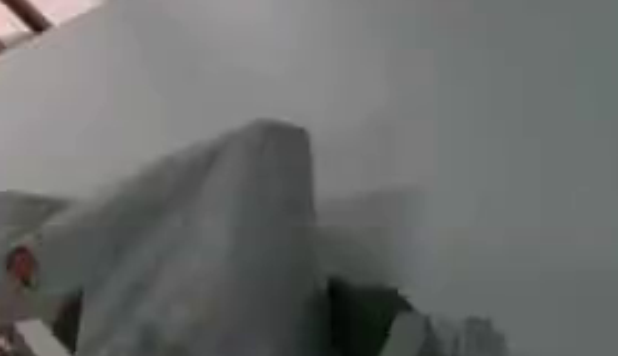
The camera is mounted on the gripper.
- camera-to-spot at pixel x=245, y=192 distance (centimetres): 22.7
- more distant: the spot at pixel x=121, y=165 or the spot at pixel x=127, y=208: spot at pixel x=121, y=165
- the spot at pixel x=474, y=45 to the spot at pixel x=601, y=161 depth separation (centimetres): 6.7
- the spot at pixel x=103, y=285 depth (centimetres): 24.2
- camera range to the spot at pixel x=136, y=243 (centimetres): 24.5
